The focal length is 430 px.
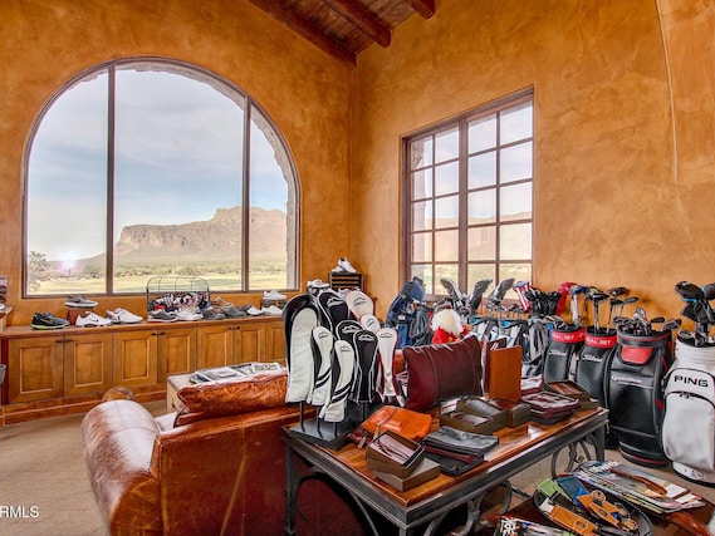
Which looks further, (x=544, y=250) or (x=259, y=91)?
(x=259, y=91)

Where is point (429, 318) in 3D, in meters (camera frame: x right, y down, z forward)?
(0.63, 0.44, 3.79)

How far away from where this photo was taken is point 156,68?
16.8ft

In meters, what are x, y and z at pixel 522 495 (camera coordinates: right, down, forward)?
(0.96, 1.33, 2.52)

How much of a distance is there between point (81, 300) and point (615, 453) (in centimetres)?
504

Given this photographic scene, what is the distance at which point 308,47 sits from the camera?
20.5 ft

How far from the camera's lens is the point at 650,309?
342cm

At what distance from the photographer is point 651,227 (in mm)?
3394

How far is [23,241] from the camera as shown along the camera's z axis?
432 cm

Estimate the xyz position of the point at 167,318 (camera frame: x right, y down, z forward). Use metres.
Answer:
(-2.07, 0.55, 4.63)

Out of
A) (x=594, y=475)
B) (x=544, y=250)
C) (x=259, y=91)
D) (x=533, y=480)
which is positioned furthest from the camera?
(x=259, y=91)

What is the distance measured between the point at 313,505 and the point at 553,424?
3.62ft

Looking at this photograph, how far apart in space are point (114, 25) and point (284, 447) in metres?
5.14

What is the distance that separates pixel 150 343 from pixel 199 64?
3.45 meters

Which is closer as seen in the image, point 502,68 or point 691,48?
point 691,48

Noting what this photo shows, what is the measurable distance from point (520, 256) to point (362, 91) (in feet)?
12.0

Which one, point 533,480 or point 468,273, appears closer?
point 533,480

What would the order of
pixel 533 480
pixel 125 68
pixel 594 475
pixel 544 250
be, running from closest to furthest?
pixel 594 475 < pixel 533 480 < pixel 544 250 < pixel 125 68

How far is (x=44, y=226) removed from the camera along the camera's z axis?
4.52 m

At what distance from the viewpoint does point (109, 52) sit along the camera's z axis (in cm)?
473

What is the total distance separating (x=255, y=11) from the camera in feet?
18.9

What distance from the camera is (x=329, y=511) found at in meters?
1.94

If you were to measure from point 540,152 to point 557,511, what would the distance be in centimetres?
347
